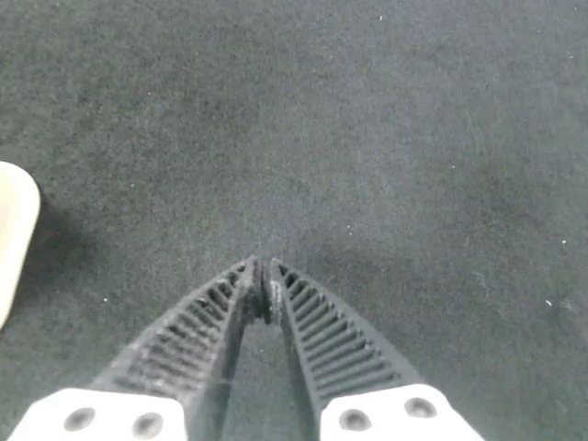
What's the range from the camera to the surface at (272, 220)? In millimetres, please. Number only.

168

Depth estimate for the surface at (367, 411), please. In millimetres, please. Number only.

75

Is the surface at (105, 300) less than 70 millimetres out from the lens?

No.

Which one is more in the foreground, the surface at (303, 53) or the surface at (23, 163)?

surface at (23, 163)

How far from the camera would you say the surface at (531, 337) is? In millimetres, please. Number only.

162

How far away from the viewer does the surface at (192, 220) sit? In millimetres, please. Number only.

164

